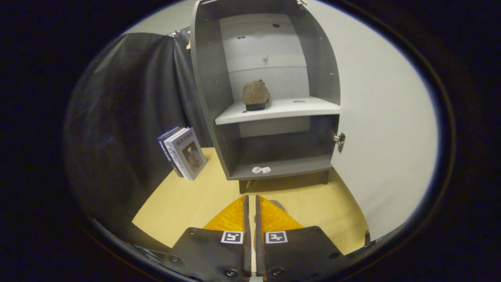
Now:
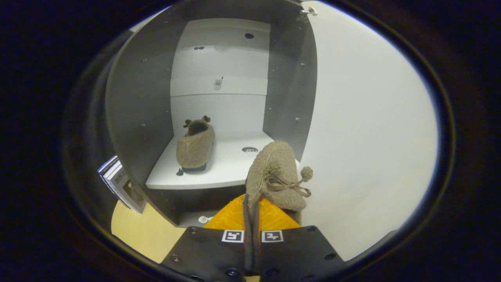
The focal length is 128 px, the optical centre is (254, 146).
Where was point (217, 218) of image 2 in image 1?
on the gripper
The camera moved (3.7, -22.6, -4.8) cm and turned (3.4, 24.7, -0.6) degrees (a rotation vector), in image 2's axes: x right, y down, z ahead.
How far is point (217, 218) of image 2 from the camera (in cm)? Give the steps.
Same point in image 1: it moves with the camera, so can't triangulate
Depth by eye: about 8.8 cm
